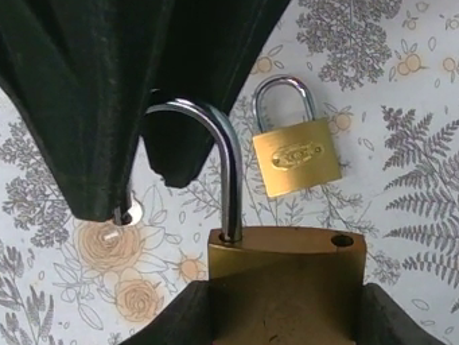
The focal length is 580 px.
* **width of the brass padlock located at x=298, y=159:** 1.8 inches
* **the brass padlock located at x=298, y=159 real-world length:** 2.9 inches
